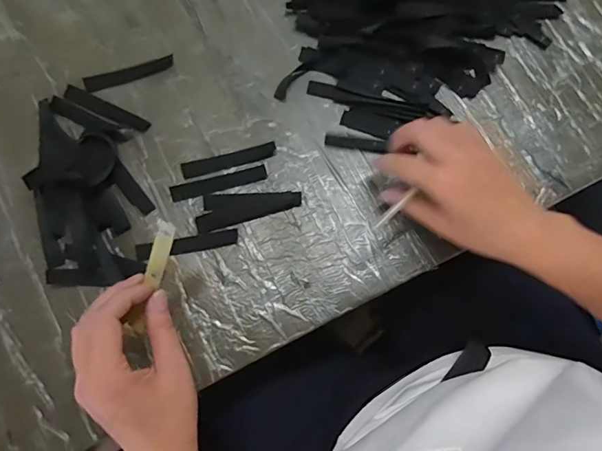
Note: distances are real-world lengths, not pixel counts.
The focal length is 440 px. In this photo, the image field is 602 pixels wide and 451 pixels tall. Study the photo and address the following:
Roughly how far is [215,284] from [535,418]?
267mm

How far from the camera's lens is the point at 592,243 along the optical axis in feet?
1.07

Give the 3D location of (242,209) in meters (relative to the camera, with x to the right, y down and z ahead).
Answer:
(-0.055, -0.015, 0.418)

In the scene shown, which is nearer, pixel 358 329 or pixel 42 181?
pixel 42 181

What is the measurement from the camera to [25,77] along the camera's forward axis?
1.471 feet

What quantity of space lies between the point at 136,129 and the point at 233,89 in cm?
10.3

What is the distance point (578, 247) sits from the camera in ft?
1.07

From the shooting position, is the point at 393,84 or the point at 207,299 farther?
the point at 393,84

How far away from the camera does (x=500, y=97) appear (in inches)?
17.31

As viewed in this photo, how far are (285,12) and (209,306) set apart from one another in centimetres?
30.9

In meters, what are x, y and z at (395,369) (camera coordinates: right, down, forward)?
(0.114, 0.175, 0.538)

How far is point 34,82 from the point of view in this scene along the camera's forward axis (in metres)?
0.45

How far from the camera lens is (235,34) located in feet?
1.51

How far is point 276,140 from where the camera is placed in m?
0.43

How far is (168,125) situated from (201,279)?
0.16 meters

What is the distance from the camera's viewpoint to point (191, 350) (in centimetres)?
38.3

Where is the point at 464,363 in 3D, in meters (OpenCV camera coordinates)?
(0.146, 0.123, 0.395)

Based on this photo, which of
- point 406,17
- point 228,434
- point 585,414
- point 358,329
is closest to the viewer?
point 585,414

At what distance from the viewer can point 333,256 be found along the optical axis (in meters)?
0.41

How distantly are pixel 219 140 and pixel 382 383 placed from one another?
340mm

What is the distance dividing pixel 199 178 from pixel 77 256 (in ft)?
0.42

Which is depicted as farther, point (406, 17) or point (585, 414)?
point (406, 17)

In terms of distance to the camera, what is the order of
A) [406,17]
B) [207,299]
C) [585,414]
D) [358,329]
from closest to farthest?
[585,414] < [207,299] < [406,17] < [358,329]
